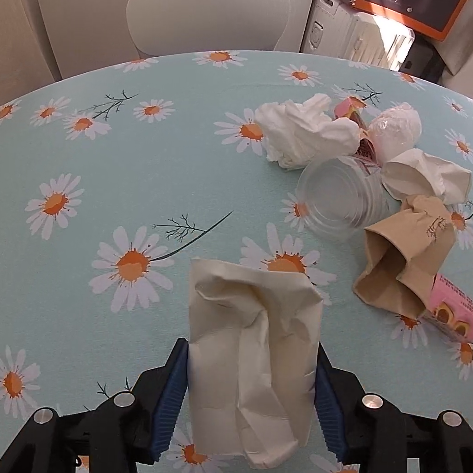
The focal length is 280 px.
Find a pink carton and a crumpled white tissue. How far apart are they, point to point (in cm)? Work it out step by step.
Pink carton: at (454, 314), depth ≈ 16.5 cm
Crumpled white tissue: at (255, 344), depth ≈ 9.1 cm
Offset across the image ≈ 15.0 cm
Depth offset = 16.5 - 9.1 = 7.4 cm
Distance = sqrt(offset across the image^2 + depth offset^2) = sqrt(15.0^2 + 7.4^2) = 16.7 cm
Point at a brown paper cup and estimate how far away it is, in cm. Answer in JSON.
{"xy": [405, 251], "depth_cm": 14.5}
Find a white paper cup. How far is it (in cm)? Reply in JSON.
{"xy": [423, 173], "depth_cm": 17.9}
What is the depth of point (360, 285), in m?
0.186
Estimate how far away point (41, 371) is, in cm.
15.1
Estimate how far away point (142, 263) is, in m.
0.184
